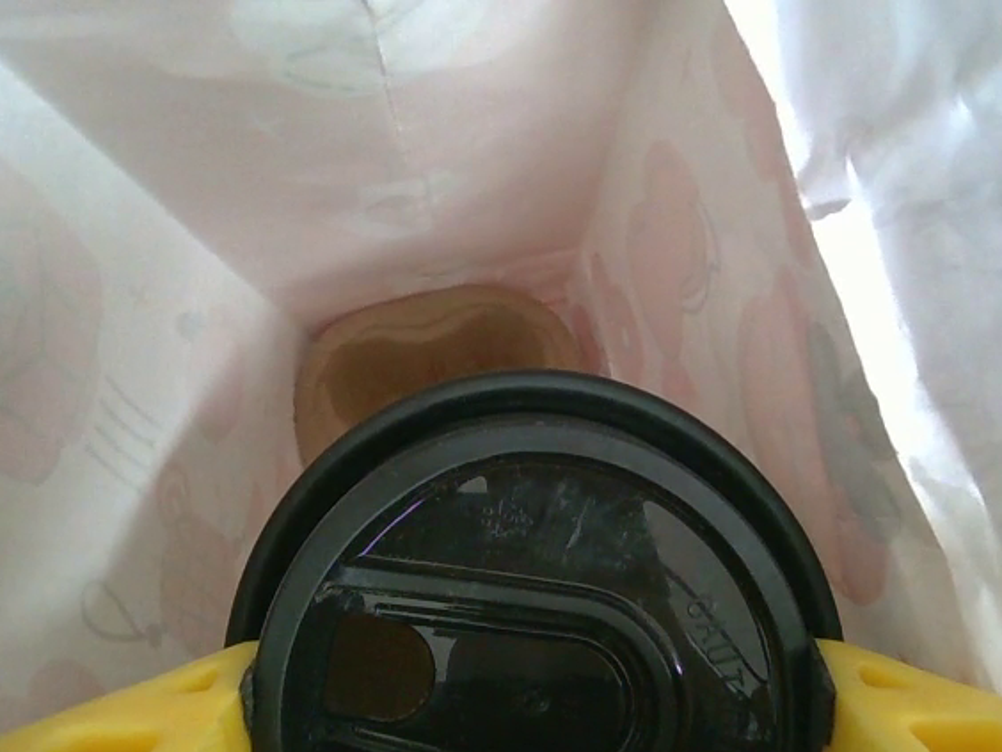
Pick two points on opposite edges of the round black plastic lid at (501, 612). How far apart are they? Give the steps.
Actual size ≈ 8.2 cm
Opposite edges: (235, 614), (834, 611)
Size in pixels = sqrt((834 - 235)^2 + (614 - 611)^2) = 599 px
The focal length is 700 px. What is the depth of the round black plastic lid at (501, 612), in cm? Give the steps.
Depth = focal length * actual size / size in pixels = 700 * 8.2 / 599 = 9.6 cm
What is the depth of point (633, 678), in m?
0.088
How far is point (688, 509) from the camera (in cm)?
9.1
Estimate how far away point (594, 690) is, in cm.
8.8
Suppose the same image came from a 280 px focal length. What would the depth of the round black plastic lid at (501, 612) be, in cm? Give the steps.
Depth = focal length * actual size / size in pixels = 280 * 8.2 / 599 = 3.8 cm
